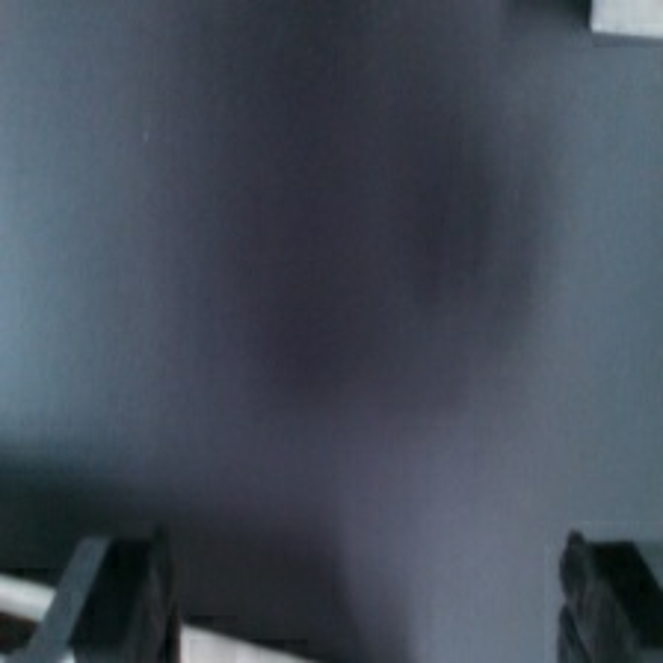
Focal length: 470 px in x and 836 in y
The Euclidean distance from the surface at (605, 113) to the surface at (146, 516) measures 117 mm.
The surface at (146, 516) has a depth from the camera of 112 mm.
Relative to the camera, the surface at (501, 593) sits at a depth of 127 mm.
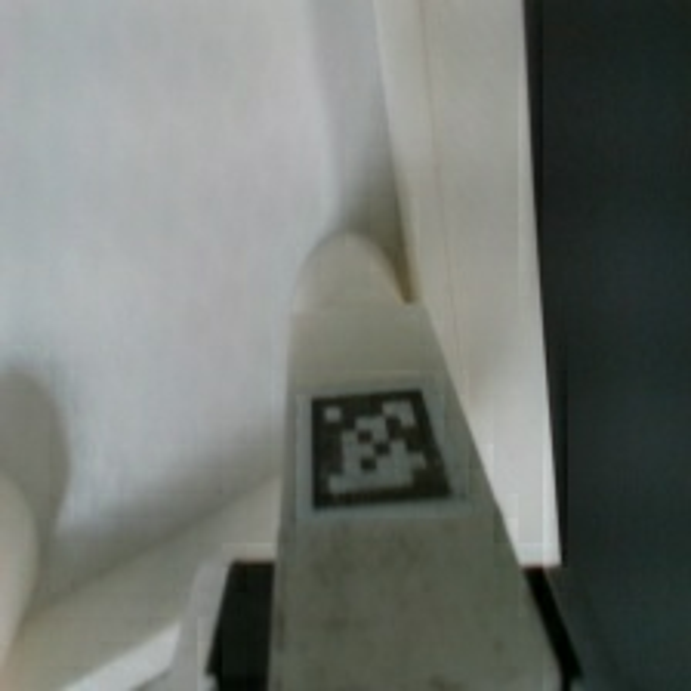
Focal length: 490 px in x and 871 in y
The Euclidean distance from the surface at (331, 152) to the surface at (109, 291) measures 64 mm.
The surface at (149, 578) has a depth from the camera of 146 mm.
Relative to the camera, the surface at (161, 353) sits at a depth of 138 mm.
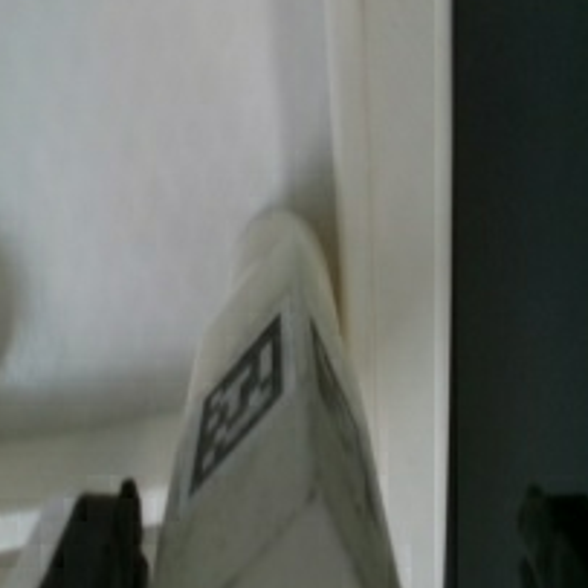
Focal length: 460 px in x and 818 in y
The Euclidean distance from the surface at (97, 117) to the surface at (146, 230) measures 22 mm.
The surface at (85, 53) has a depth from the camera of 129 mm.
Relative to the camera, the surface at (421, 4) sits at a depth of 104 mm.
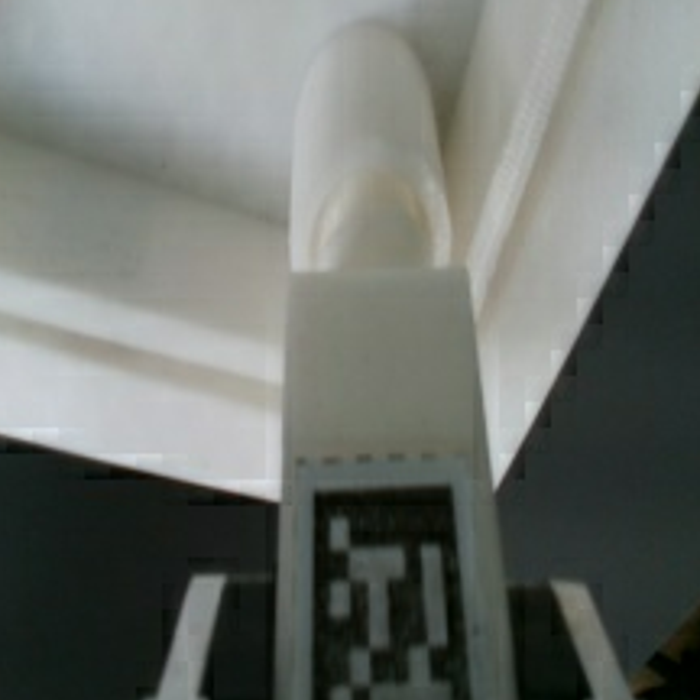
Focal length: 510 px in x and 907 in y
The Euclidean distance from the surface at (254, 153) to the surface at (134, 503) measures 94 mm.
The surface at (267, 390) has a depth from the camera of 123 mm.
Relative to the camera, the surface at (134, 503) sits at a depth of 177 mm.
